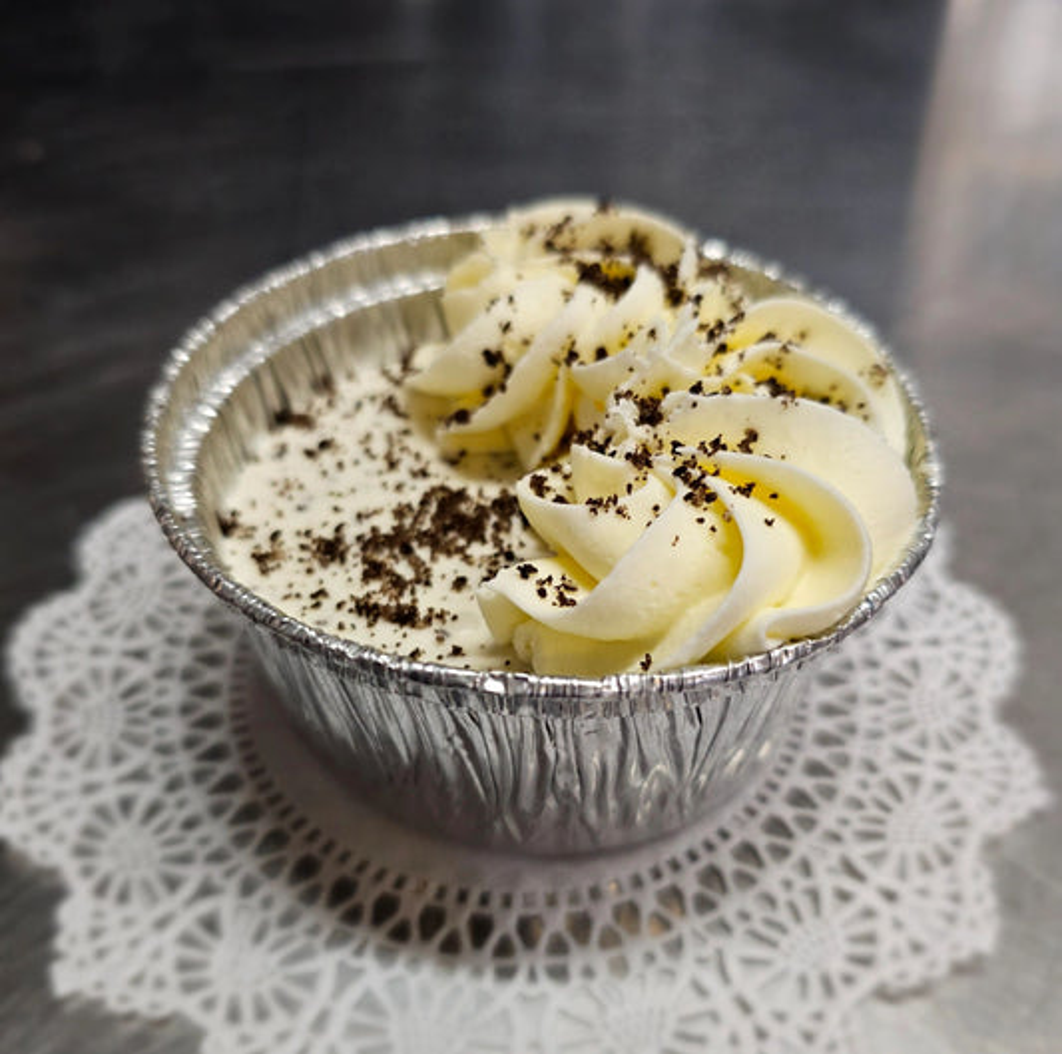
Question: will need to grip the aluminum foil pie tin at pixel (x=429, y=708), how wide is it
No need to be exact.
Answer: 8 cm

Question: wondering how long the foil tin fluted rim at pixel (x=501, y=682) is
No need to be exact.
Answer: 8 cm

